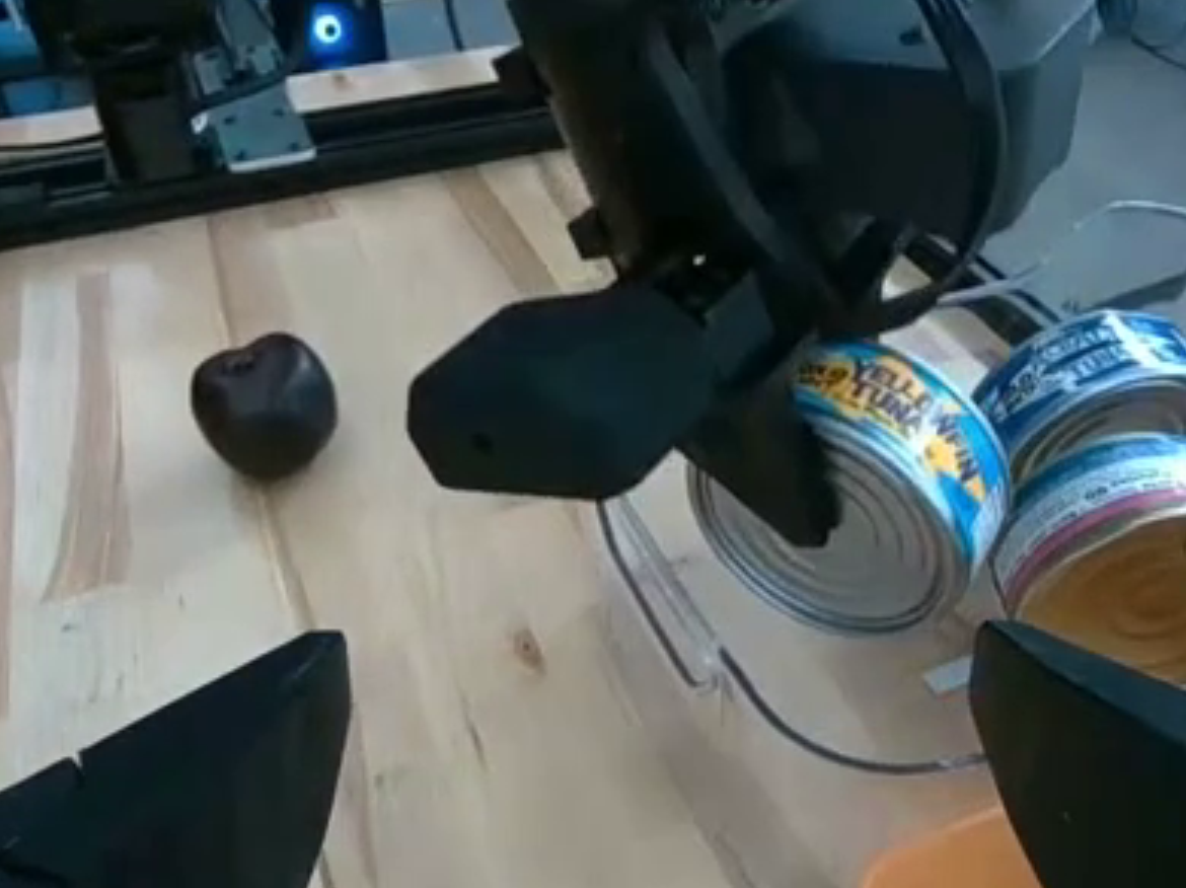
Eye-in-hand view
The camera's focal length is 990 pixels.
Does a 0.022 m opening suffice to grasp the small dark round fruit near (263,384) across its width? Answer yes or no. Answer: No
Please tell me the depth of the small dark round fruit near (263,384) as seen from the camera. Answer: 0.382 m
